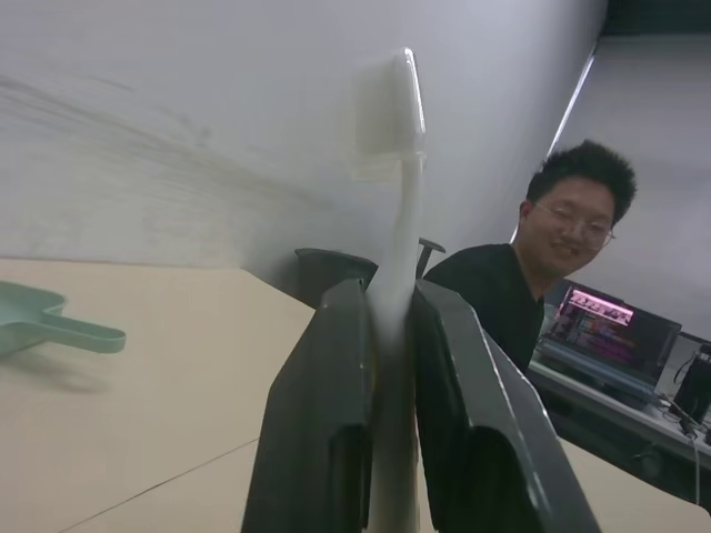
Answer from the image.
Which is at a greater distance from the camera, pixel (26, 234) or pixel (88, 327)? pixel (26, 234)
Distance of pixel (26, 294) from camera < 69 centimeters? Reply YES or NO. YES
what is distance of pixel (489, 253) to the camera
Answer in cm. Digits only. 91.2
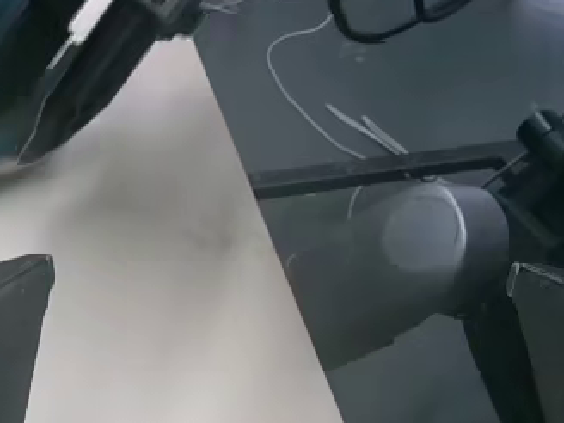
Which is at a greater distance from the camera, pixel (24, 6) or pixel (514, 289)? pixel (24, 6)
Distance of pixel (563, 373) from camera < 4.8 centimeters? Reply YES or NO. NO
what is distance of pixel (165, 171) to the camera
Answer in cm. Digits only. 28.8
